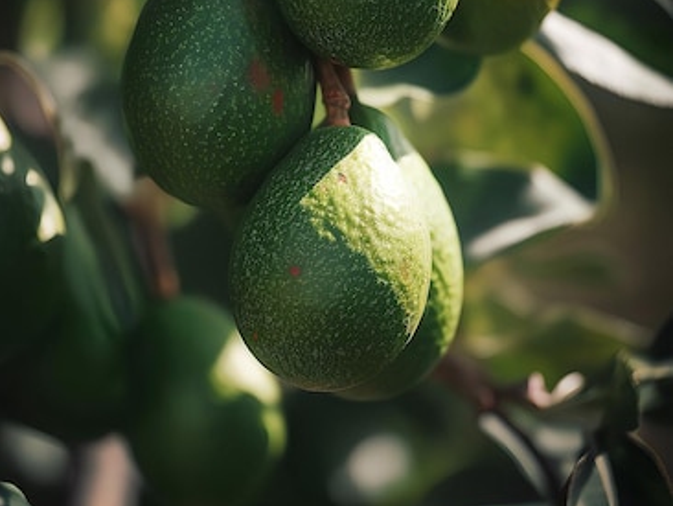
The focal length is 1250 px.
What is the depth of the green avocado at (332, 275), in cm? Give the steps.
Endpoints: (330, 124), (330, 393)
Physical span ≈ 13.1 cm
Apparent span = 393 − 124 = 269 px
Depth = focal length × physical span ÷ apparent span = 1250 × 13.1 ÷ 269 = 60.9 cm
